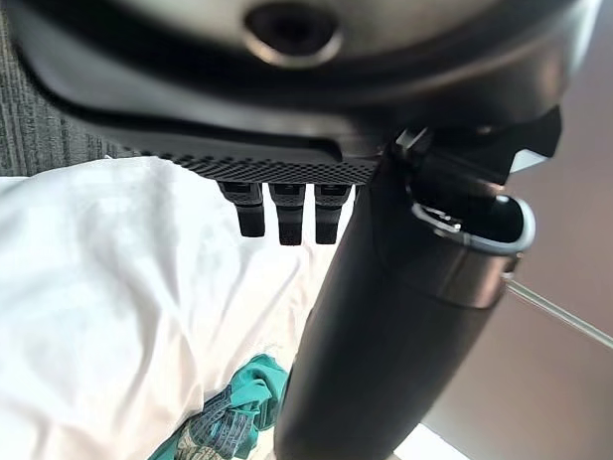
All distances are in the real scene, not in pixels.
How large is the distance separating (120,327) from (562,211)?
102.3 centimetres

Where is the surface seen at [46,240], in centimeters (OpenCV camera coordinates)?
(-21.7, 1.0, 26.4)

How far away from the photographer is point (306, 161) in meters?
0.071

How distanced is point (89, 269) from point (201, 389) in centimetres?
18.7

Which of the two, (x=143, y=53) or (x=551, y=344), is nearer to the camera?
(x=143, y=53)

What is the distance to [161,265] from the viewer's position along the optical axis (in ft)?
0.995

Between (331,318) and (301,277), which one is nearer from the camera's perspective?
(331,318)

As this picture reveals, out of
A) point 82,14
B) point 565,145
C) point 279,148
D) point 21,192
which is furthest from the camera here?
point 565,145

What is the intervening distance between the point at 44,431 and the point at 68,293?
97 mm

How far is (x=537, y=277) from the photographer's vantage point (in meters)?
0.871

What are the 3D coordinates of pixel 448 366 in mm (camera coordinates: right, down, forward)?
(29, 28, 60)

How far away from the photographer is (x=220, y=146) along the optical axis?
0.203 ft

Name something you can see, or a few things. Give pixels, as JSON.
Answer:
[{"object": "teal garment", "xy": [226, 425]}]

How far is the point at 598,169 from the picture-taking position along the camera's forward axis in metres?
0.730

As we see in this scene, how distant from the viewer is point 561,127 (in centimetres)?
5.4

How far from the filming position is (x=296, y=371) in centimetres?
7.8

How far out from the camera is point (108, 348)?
24.9 cm

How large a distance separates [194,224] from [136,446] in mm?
234
